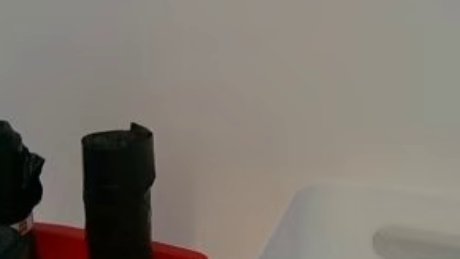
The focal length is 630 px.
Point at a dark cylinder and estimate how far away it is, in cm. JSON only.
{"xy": [119, 173], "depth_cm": 40.6}
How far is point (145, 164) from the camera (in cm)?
41.4
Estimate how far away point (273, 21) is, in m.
0.485
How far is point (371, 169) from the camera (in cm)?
49.8
